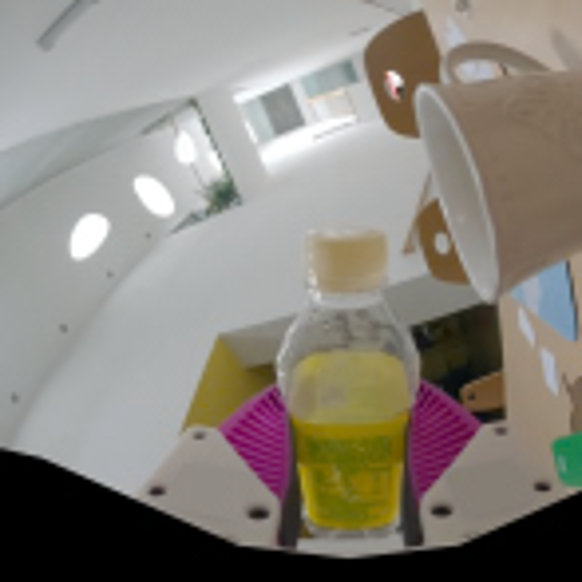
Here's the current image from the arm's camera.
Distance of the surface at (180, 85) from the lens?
Roughly 4.86m.
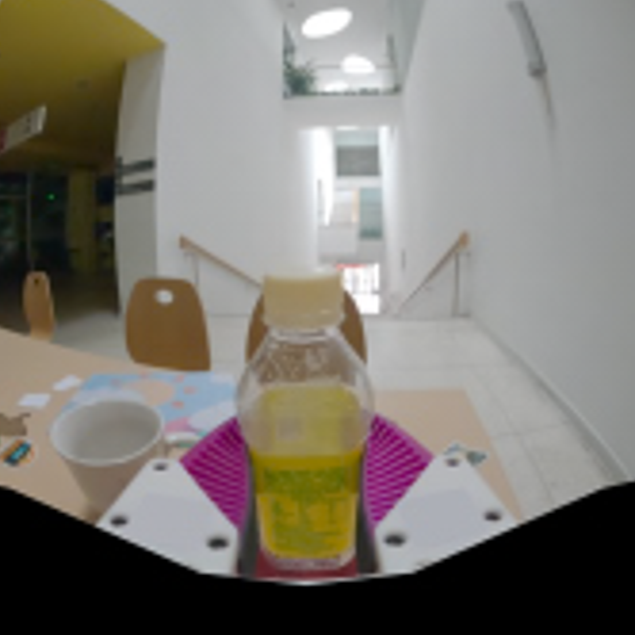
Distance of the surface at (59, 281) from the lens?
Roughly 6.48m.
